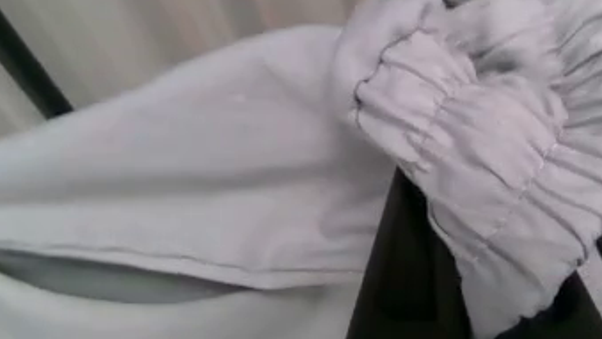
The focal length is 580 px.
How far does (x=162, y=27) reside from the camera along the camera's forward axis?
1.172 metres

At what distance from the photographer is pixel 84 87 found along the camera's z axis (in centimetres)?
124.4

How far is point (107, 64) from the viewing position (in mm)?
1213

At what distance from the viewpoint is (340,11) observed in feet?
4.017
